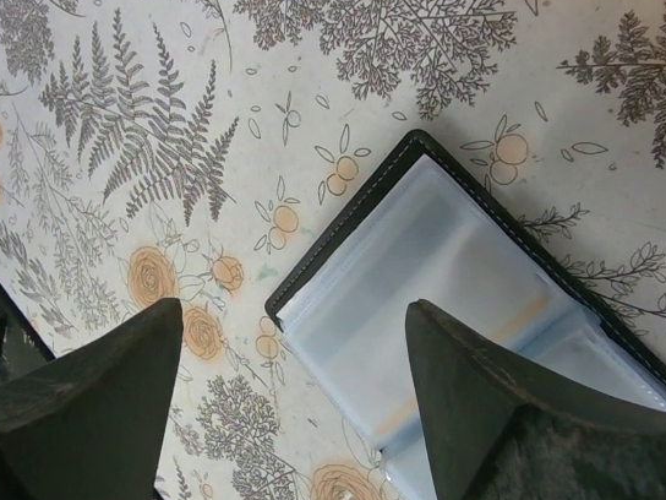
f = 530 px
What's the distance from my viewpoint to the spot at pixel (x=25, y=408)? A rough figure will do.
Answer:
About 7 centimetres.
Distance to the spot at pixel (x=197, y=53) exceeds distance to the spot at pixel (x=400, y=488) by how much? A rough figure will do.
Answer:
About 3 centimetres.
Give me the range from the camera to the spot at pixel (x=332, y=338). A rough figure will do.
Answer:
About 21 centimetres.
Report the depth value at the spot at pixel (x=359, y=250). A rough figure will do.
Answer:
About 20 centimetres.
Which is the more distant of the spot at pixel (x=4, y=207) and the spot at pixel (x=200, y=411)?
Answer:
The spot at pixel (x=4, y=207).
